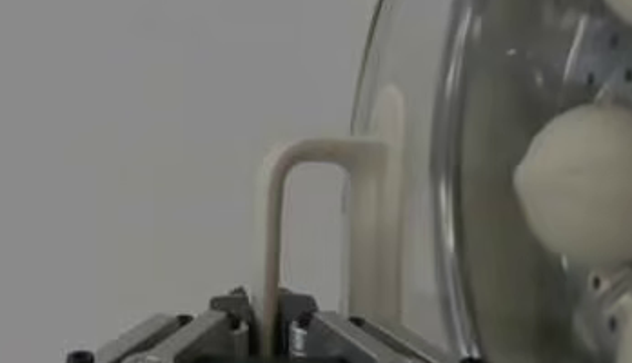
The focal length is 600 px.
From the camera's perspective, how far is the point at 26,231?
0.483 meters

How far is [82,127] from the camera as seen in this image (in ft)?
1.628

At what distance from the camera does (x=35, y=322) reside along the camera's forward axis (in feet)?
1.577

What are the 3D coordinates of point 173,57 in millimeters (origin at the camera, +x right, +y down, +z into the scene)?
(-126, -109, 513)

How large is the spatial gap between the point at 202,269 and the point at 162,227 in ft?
0.162

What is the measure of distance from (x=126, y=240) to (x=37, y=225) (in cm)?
7.7

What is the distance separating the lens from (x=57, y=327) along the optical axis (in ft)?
1.585

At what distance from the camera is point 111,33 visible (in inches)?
19.87

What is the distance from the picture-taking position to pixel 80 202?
49.2 cm

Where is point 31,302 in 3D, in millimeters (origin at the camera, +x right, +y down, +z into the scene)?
(-240, 102, 481)

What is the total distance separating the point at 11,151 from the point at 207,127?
0.171 meters

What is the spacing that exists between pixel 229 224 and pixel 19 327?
198mm

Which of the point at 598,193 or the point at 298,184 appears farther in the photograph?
the point at 298,184

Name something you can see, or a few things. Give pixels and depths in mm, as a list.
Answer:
- steamed baozi (592, 184): 291 mm

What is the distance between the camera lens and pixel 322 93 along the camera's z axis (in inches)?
21.04

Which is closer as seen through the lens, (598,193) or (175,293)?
(598,193)

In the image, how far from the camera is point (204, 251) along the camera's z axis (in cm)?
50.8

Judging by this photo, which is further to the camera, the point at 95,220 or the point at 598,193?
the point at 95,220
